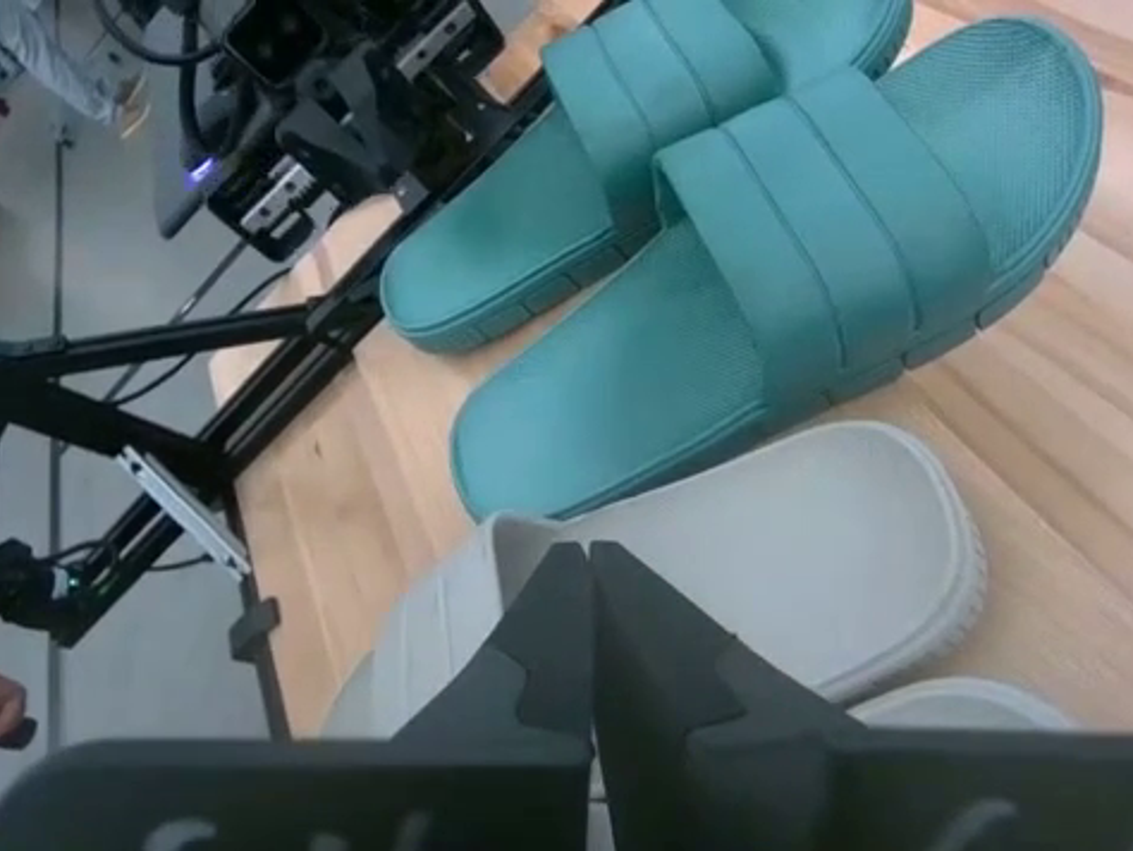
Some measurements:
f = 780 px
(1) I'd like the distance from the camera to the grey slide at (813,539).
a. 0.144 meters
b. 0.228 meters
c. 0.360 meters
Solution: b
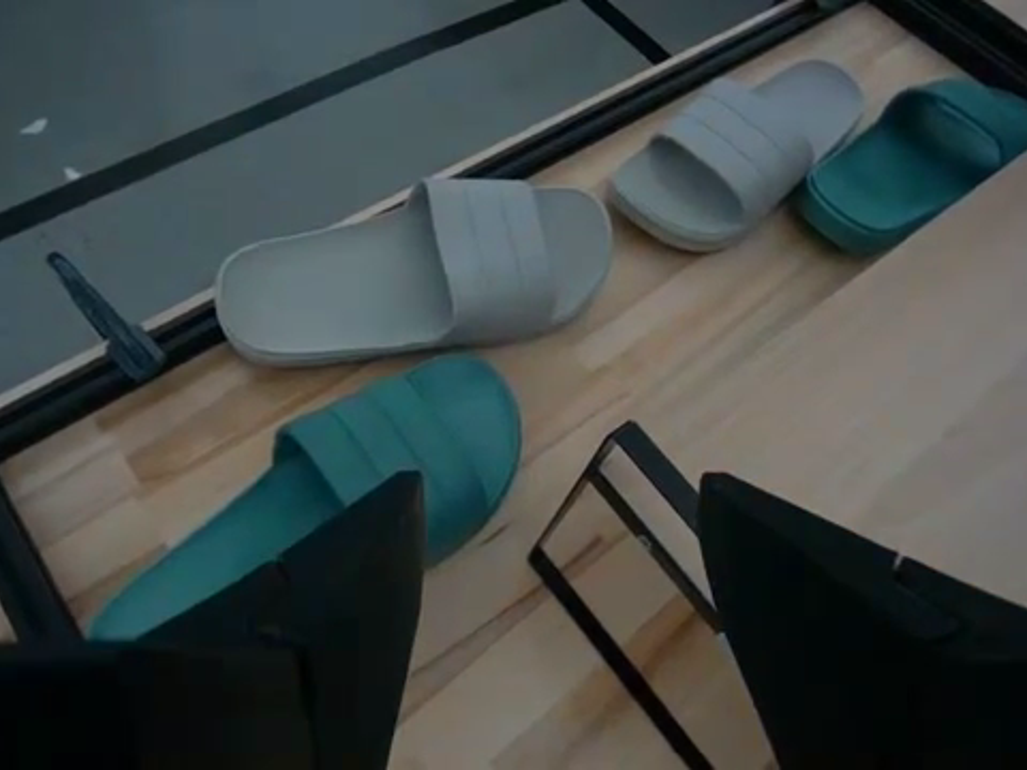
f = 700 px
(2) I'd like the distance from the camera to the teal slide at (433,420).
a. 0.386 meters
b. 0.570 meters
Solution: a
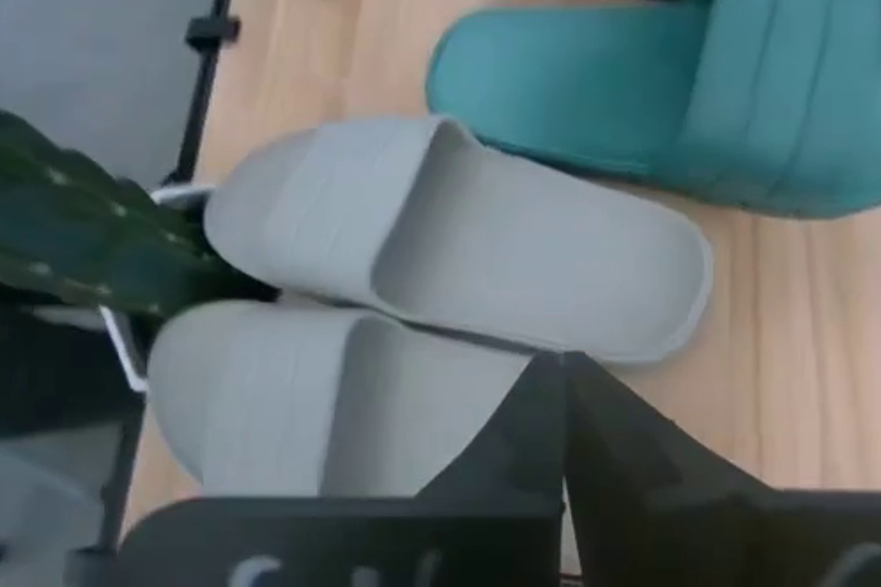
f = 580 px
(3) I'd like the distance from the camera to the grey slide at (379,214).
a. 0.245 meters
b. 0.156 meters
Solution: a
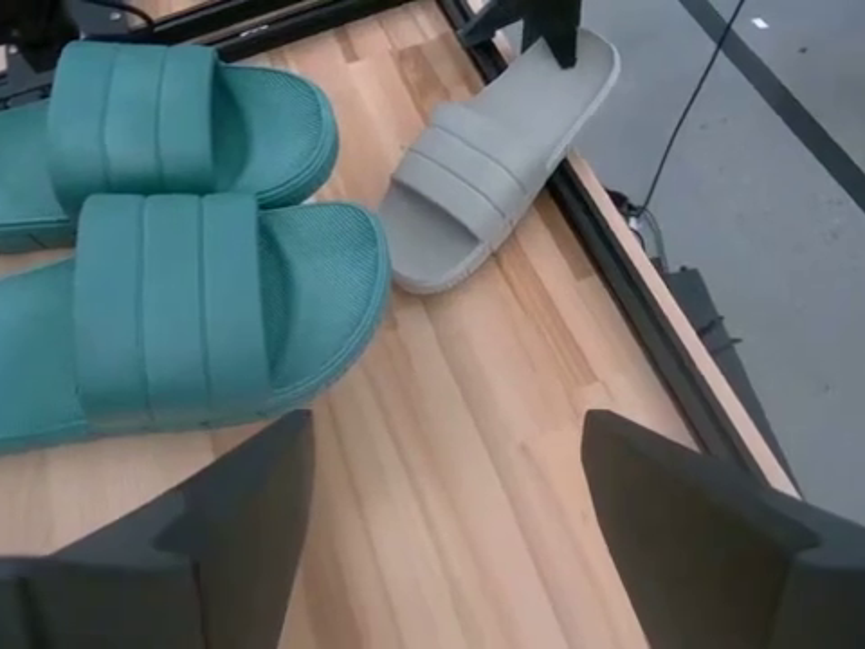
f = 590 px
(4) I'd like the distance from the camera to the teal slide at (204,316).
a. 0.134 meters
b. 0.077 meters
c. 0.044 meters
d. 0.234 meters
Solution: d
